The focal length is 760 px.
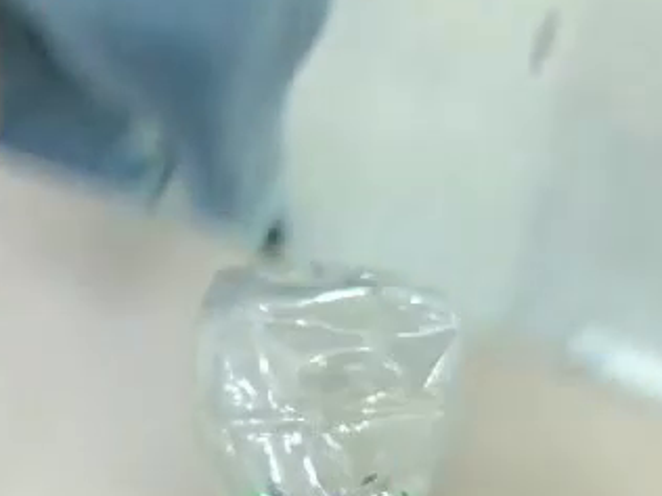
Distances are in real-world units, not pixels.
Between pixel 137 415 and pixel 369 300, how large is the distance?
0.510 feet

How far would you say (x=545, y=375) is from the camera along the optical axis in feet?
0.921

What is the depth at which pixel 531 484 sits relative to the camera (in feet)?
0.894

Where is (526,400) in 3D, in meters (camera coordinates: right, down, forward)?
(0.074, 0.056, 0.278)

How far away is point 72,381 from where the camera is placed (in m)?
0.263

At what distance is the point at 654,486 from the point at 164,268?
20.7 cm

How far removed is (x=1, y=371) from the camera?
0.260 m

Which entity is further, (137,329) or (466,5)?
(466,5)

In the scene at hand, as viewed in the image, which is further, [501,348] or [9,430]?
[501,348]

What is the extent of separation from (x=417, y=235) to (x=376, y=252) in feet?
0.238

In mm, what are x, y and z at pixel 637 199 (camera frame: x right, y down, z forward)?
(528, -92, 1261)

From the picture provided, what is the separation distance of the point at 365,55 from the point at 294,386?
118.6 cm

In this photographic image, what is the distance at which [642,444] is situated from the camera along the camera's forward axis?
0.280 m

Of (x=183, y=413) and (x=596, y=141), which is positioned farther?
(x=596, y=141)

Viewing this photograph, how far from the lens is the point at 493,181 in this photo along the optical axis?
4.061 ft

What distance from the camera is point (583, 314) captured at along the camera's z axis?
47.54 inches

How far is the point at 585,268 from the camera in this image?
4.016 feet

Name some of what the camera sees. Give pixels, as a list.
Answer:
- clear plastic bottle (329, 371)
